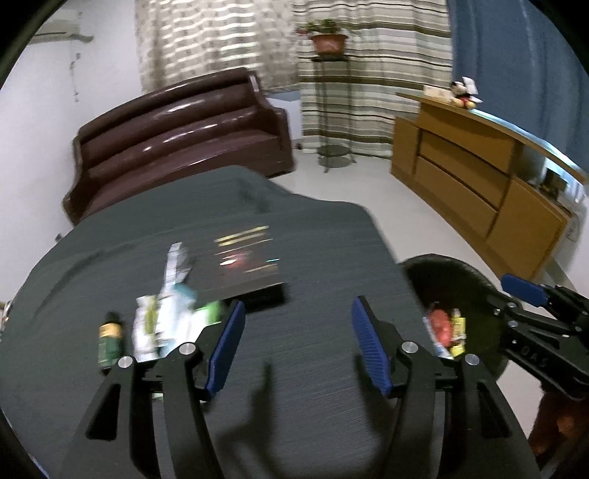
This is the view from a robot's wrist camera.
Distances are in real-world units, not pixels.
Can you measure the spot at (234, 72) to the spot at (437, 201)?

~1.92 m

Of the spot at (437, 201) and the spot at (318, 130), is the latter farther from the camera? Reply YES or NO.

YES

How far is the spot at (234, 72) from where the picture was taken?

~1.49 m

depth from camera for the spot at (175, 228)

~0.29 m

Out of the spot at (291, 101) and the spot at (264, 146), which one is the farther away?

The spot at (291, 101)

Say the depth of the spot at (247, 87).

~1.61 m

